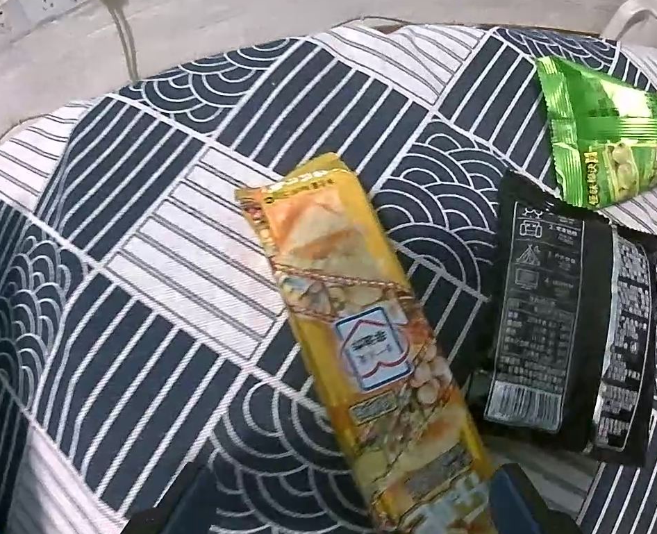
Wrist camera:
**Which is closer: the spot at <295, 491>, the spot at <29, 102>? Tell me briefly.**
The spot at <295, 491>, by the look of it.

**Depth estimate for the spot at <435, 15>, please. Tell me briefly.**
I'd estimate 27.7 inches.

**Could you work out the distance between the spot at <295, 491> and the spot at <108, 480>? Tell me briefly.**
They're about 2.7 inches apart.

